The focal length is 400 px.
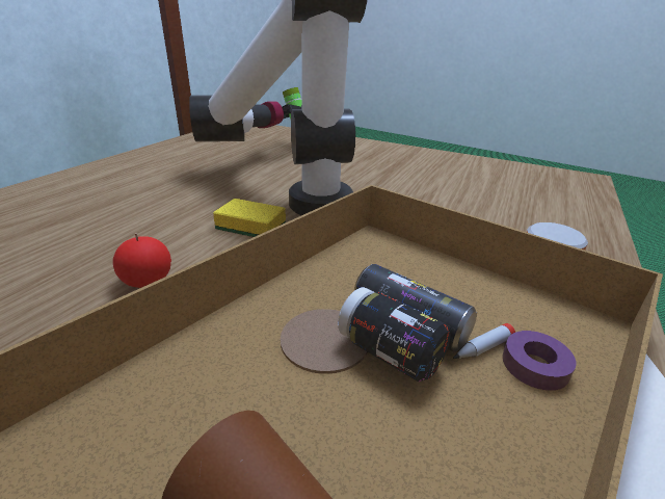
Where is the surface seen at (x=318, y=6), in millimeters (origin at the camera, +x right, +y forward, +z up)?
(-19, 554, 335)

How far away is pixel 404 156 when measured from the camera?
1.067m

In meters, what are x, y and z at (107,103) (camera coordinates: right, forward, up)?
(-1.332, 2.376, 0.864)

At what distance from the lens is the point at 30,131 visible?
2.097 metres

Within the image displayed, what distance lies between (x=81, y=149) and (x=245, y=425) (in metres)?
2.595

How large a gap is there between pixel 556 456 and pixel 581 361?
5.34 inches

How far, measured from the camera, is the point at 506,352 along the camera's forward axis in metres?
0.418

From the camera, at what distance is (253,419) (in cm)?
27.0

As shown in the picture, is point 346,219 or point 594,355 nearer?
point 594,355

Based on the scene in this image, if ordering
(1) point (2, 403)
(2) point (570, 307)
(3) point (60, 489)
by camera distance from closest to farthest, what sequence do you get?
(3) point (60, 489)
(1) point (2, 403)
(2) point (570, 307)

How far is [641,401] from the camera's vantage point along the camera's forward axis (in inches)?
15.30

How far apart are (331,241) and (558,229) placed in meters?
0.358

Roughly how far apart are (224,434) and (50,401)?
22.1cm

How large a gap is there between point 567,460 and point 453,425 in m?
0.092

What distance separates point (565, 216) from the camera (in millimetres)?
760

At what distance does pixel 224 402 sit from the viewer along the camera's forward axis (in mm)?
371

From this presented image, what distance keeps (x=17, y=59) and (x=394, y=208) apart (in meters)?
2.271

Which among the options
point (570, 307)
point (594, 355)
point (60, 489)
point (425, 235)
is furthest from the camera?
point (425, 235)

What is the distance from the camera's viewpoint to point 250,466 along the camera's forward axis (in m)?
0.237

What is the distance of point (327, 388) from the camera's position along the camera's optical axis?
0.389m

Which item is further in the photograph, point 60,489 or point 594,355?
point 594,355

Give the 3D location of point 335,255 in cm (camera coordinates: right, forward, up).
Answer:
(0.4, 60.7, -0.9)
